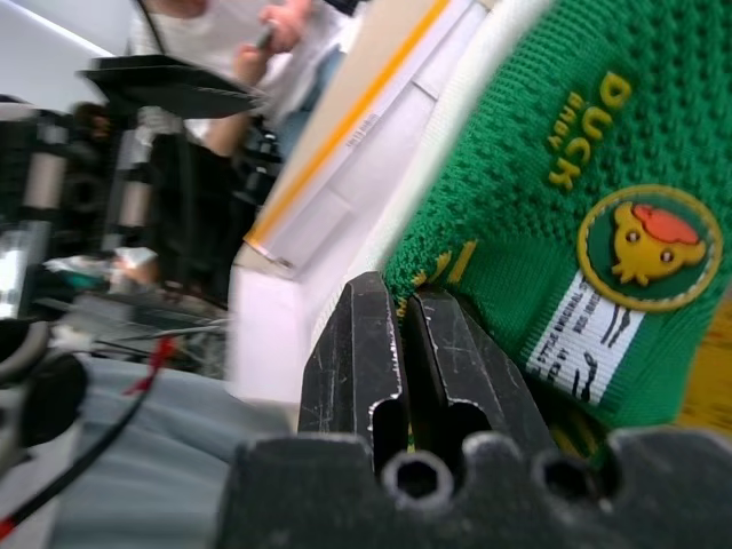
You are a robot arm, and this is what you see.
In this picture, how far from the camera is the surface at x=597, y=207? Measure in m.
Roughly 0.09m.
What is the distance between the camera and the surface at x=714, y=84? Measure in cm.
Somewhere near 8cm.
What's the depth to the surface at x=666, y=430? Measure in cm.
I'd estimate 6cm.
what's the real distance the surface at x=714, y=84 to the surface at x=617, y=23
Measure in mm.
approx 20mm
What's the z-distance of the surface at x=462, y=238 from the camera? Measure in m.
Looks like 0.09m.
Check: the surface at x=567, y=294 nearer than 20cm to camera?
yes
